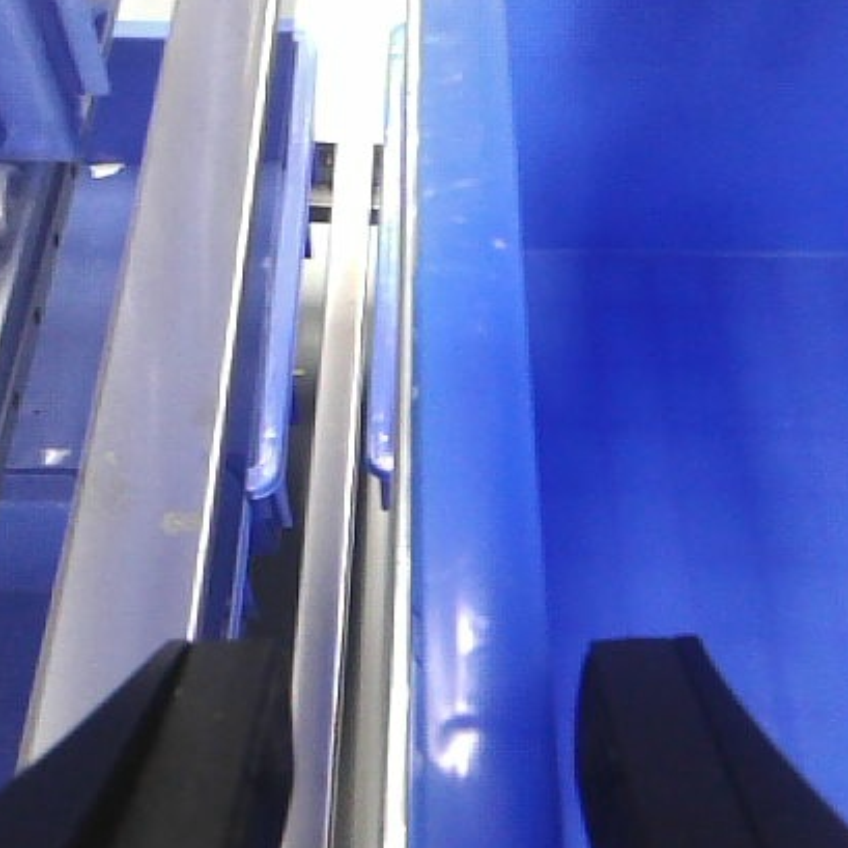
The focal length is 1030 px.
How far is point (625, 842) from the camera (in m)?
0.088
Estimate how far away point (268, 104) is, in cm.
39.0
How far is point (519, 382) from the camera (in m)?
0.155
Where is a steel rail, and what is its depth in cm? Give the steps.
Position in the image: (179, 374)
Edges: (107, 354), (229, 378)
Size in pixels = √((229 − 107)² + (378 − 354)²) = 124 px
Physical size ≈ 3.8 cm
Distance = focal length × physical size / size in pixels = 1030 × 3.8 / 124 = 31.6 cm
